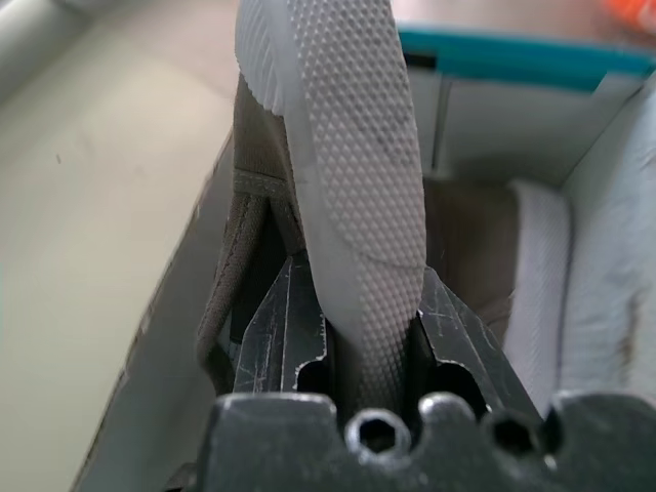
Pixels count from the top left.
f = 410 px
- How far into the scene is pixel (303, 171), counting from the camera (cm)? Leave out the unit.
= 6.0
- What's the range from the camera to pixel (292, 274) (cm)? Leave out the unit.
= 7.7
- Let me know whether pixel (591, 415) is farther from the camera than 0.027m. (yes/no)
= Yes
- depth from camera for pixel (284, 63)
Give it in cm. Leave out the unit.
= 5.9
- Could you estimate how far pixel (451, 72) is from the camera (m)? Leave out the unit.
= 0.152
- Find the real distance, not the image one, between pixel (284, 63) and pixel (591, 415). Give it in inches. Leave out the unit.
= 2.4
